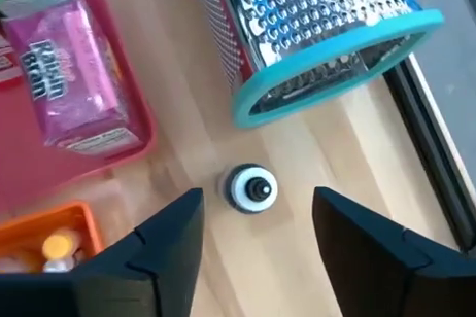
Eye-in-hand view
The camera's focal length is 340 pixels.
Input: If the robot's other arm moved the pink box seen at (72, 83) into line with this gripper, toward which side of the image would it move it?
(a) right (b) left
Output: a
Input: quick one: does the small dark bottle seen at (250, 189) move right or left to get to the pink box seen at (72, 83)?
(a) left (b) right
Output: a
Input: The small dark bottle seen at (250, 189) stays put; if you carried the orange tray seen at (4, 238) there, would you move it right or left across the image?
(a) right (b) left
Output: a
